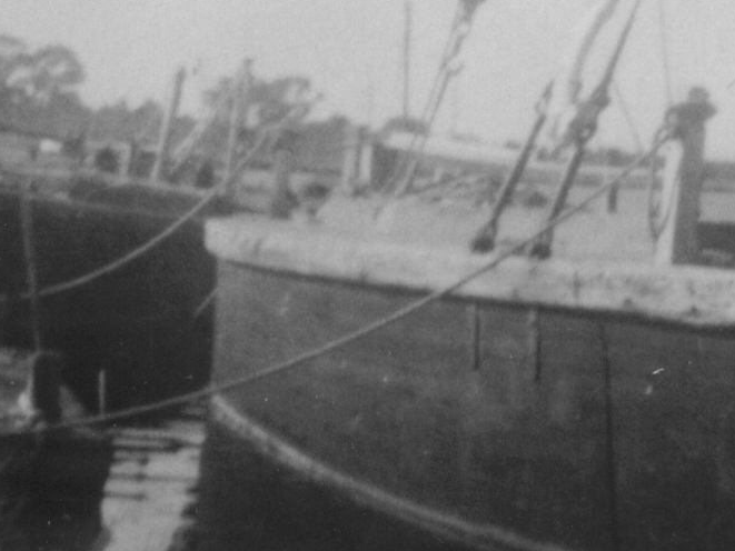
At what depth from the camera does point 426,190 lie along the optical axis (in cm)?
1015

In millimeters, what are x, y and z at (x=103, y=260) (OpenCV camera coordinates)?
(-3156, -187, 15597)

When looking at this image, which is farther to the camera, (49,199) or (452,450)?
(49,199)

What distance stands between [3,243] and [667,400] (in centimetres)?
1042

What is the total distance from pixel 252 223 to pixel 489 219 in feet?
11.7

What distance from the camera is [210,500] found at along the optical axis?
906 cm

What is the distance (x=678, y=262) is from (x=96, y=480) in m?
4.84

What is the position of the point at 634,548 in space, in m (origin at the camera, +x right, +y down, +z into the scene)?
(1.24, 1.26, 5.88)

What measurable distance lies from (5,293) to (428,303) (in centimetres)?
852

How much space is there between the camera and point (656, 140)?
6072 millimetres

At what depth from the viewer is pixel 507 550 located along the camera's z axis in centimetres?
668

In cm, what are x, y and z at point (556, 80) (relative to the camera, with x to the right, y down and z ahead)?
(118, -121, 785)

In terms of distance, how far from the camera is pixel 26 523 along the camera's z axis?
770 centimetres

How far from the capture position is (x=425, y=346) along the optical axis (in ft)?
23.6

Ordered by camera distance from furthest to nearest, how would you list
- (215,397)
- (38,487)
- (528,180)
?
1. (528,180)
2. (215,397)
3. (38,487)

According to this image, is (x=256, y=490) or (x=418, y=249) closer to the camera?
(x=418, y=249)

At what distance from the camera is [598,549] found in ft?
19.9

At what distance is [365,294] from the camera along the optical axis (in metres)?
7.88

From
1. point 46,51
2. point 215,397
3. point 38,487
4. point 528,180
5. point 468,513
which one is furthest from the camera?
point 46,51

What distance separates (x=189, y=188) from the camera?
59.1 ft

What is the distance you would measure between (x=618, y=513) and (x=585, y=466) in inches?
11.4

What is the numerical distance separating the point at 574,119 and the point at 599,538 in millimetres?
2833
